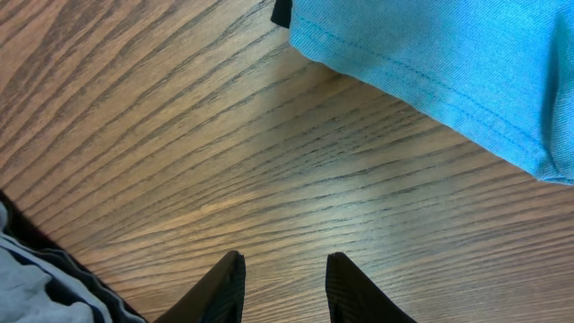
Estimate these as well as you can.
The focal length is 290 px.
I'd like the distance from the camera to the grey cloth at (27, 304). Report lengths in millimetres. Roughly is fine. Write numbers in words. Two hundred twelve millimetres
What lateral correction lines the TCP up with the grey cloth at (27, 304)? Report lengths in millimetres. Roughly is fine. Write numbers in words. Left one hundred eighty-nine millimetres
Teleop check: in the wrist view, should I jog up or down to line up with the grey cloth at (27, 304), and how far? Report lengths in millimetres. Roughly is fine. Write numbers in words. Down one hundred thirteen millimetres
